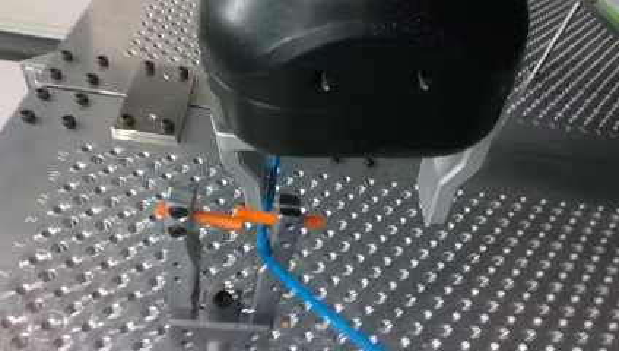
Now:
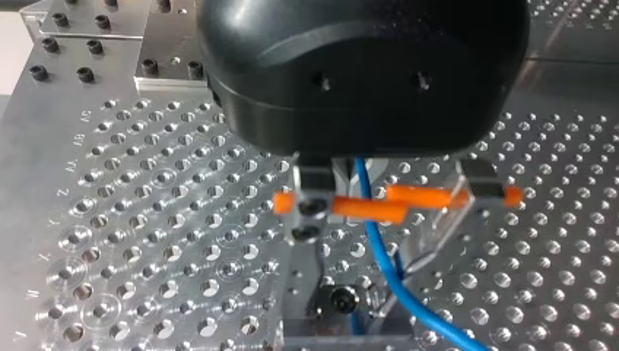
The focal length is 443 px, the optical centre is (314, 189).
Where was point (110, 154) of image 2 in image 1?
[79, 191]
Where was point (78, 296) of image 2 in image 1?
[30, 310]
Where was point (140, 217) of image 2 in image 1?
[97, 246]
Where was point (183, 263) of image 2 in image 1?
[129, 291]
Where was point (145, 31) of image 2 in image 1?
[128, 89]
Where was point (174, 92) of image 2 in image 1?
[145, 143]
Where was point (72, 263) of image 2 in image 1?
[28, 281]
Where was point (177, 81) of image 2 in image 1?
[150, 134]
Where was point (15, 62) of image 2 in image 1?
[9, 103]
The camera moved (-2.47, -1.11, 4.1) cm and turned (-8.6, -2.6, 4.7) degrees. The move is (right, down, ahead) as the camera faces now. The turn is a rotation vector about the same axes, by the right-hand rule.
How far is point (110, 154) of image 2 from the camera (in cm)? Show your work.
Match in image 1: (79, 191)
Lens distortion: small
With the camera's turn undone = (79, 191) rotated by (8.6, 2.6, -4.7) degrees = (101, 143)
Shift in y = 143 − 154 = -11 px
Pixels from centre = 143 − 189 = -46 px
Depth = (focal length × move down − pixels from centre × move ahead) / shift = (443 × (-1.11) − (-46) × 4.1) / (-11) = (-491.73 − (-188.6)) / (-11) = -303.13 / (-11) = 27.6 cm
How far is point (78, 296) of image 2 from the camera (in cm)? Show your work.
Match in image 1: (30, 310)
Lens distortion: small
With the camera's turn undone = (30, 310) rotated by (8.6, 2.6, -4.7) degrees = (73, 259)
Shift in y = 259 − 296 = -37 px
Pixels from centre = 259 − 189 = 70 px
Depth = (focal length × move down − pixels from centre × move ahead) / shift = (443 × (-1.11) − 70 × 4.1) / (-37) = (-491.73 − 287) / (-37) = -778.73 / (-37) = 21.0 cm
